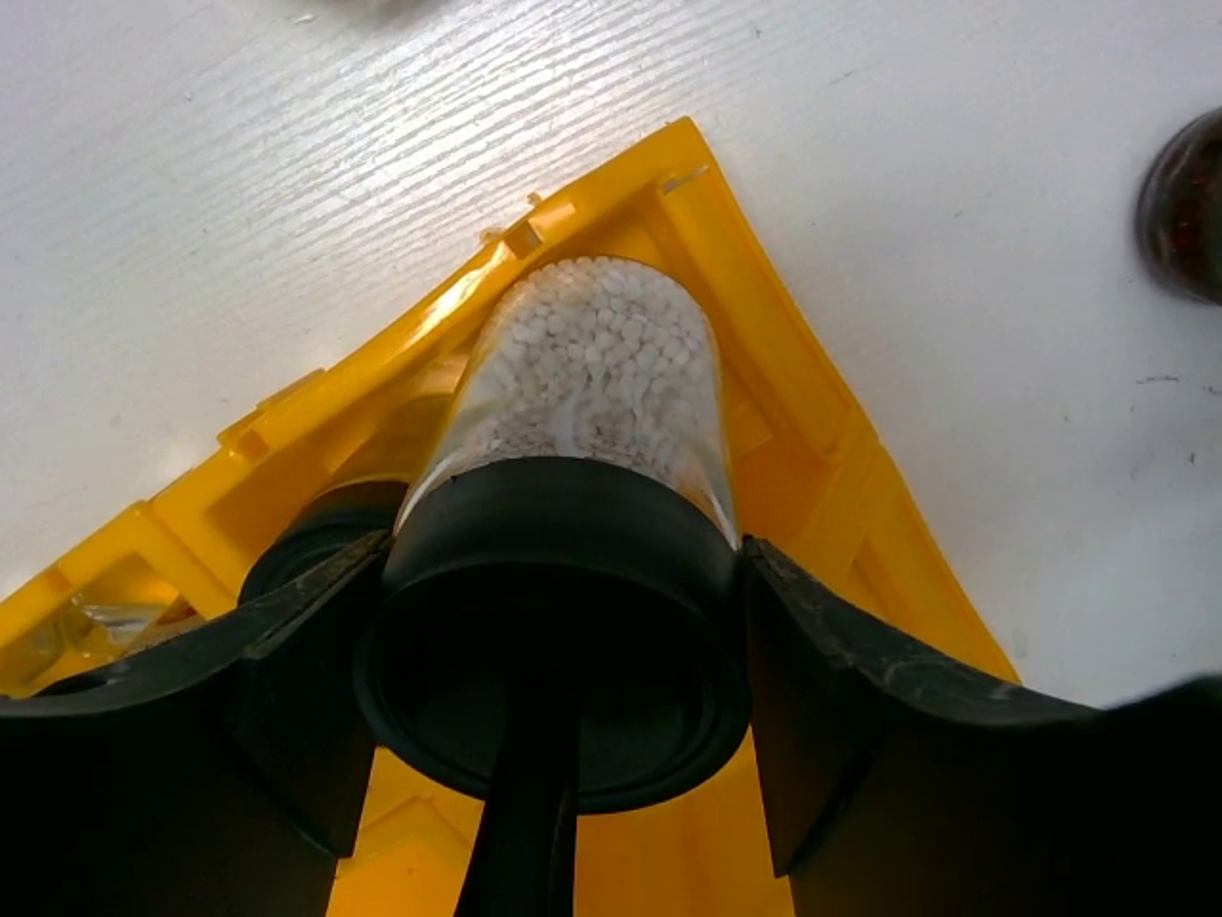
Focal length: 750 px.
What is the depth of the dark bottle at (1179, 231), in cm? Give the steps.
Actual span ≈ 5.0 cm
Edges: (1179, 132), (1179, 291)
Apparent span = 291 - 132 = 159 px
Distance = focal length · actual span / apparent span = 750 · 5.0 / 159 = 23.6 cm
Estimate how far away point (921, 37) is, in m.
0.23
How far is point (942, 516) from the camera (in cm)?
28.8
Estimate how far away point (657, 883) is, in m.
0.30
